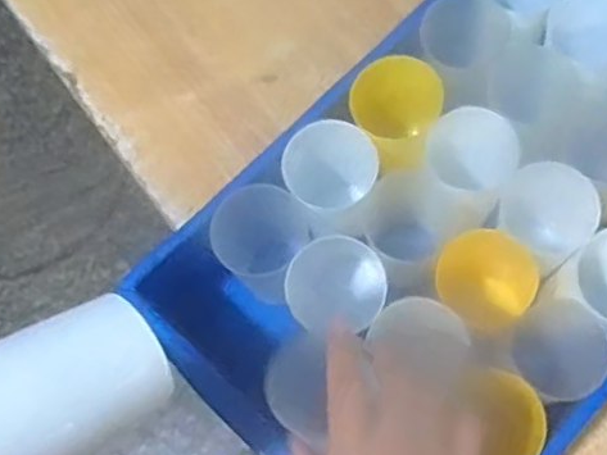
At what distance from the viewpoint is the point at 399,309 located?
46.9 cm

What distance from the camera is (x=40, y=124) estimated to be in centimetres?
150.2

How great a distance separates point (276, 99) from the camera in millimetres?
650

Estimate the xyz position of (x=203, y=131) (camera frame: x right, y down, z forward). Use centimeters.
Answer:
(-8.0, -7.9, 63.9)

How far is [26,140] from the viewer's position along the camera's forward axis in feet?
4.921

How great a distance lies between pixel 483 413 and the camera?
440mm

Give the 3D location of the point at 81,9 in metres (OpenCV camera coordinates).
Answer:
(-0.189, -0.188, 0.681)

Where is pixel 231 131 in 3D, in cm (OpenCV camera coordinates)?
(-5.7, -7.9, 63.9)

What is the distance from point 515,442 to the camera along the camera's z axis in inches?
17.09

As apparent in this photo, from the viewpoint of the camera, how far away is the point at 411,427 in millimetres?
371

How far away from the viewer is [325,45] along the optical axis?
2.173 ft

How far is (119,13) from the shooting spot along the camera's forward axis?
68.2 cm
